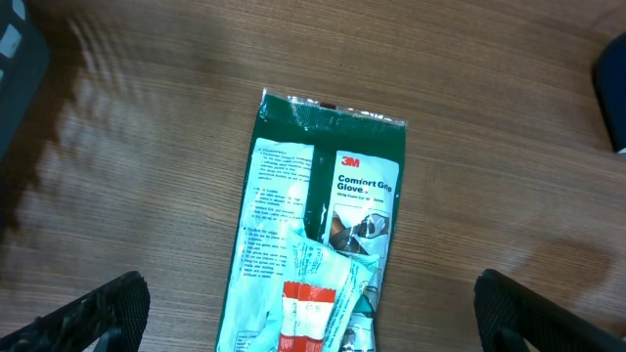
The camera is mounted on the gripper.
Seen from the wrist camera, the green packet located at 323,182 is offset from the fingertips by 0.5 cm right.
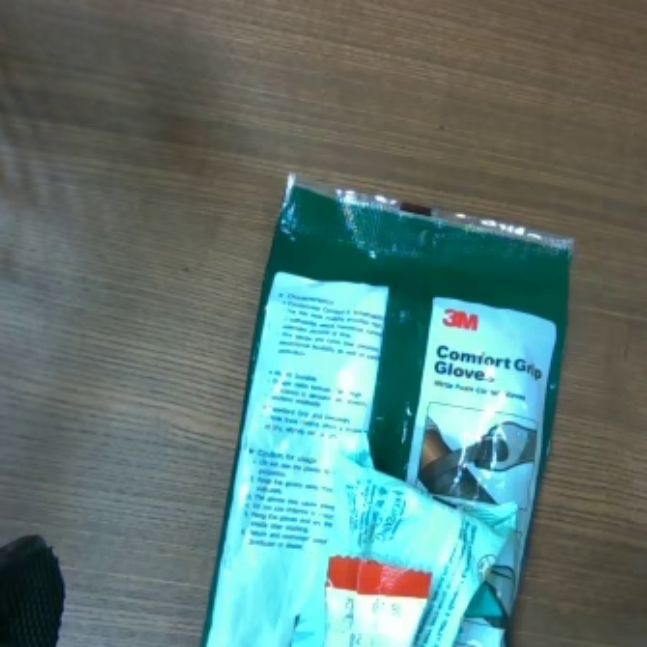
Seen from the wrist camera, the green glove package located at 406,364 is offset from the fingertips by 0.7 cm right.
